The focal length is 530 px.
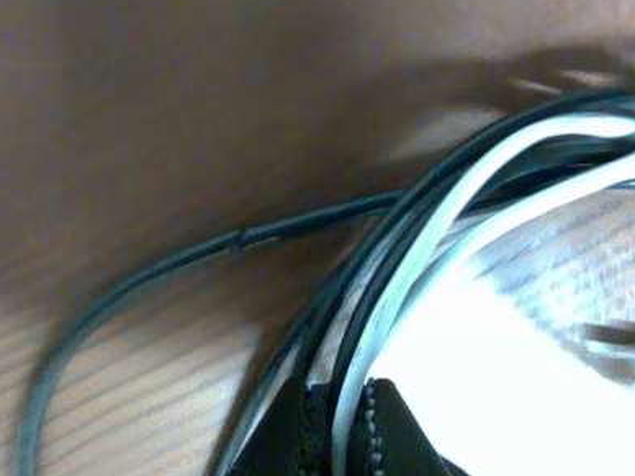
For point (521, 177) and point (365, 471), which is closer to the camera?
point (365, 471)

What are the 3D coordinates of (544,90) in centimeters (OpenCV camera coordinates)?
(4.4, -2.8, 10.0)

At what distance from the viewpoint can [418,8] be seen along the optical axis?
3.80 inches

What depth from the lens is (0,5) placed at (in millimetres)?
98

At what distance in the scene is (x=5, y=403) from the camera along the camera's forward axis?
4.73 inches

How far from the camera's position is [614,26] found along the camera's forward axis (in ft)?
0.317

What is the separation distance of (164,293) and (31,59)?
2.02 inches

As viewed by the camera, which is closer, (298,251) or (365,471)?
(365,471)

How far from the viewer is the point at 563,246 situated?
10.9cm

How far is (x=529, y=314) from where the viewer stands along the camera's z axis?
113 mm

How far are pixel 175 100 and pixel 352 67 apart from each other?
34 mm

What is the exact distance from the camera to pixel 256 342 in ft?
0.378

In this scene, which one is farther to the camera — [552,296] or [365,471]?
[552,296]

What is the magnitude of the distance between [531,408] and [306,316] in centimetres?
5.5

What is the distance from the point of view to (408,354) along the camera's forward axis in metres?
0.113

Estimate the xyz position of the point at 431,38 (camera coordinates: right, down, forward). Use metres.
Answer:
(0.021, -0.038, 0.098)

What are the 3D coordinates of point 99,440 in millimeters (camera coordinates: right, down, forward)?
(-49, 46, 122)

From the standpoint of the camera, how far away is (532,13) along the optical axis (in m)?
0.096

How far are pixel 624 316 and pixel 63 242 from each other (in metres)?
0.120
